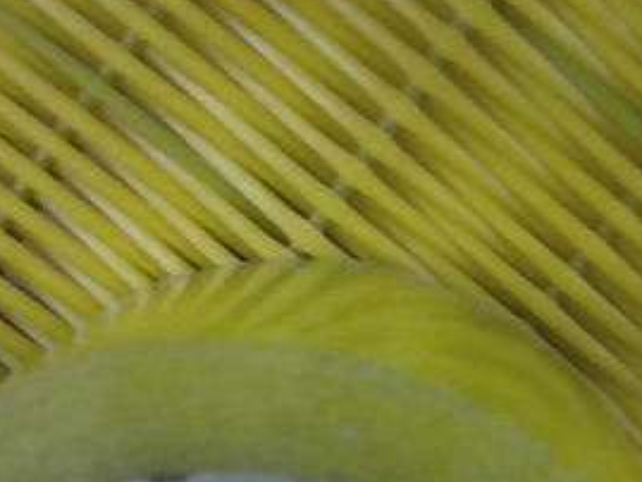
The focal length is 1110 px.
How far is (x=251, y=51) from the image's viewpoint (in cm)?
15.9

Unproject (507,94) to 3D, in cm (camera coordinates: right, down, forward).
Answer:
(2.6, -2.0, 15.5)

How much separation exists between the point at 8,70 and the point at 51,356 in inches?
2.09

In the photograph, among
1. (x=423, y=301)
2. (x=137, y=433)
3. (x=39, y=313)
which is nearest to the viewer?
(x=137, y=433)

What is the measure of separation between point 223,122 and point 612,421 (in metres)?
0.070

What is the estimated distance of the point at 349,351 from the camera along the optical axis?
0.369 ft

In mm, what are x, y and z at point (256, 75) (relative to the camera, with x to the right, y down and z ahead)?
(-9, -23, 159)

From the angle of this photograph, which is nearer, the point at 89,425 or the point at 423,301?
the point at 89,425

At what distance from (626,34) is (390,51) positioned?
0.107 ft

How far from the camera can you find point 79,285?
6.60 inches

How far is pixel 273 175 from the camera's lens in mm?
162

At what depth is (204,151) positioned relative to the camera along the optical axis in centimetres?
16.2

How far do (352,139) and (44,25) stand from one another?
0.150ft

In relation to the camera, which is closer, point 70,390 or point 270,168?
point 70,390

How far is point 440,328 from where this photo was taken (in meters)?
0.132

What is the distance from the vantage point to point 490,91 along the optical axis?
0.155 m

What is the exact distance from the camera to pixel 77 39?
0.162 m

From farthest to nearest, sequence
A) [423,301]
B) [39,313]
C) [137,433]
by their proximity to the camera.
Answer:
[39,313]
[423,301]
[137,433]

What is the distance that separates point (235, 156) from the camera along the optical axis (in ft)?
0.530

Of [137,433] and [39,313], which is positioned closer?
[137,433]

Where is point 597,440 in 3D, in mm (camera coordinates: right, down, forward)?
(34, 24, 132)

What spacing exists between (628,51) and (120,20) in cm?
7.1

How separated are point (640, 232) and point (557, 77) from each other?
25 millimetres
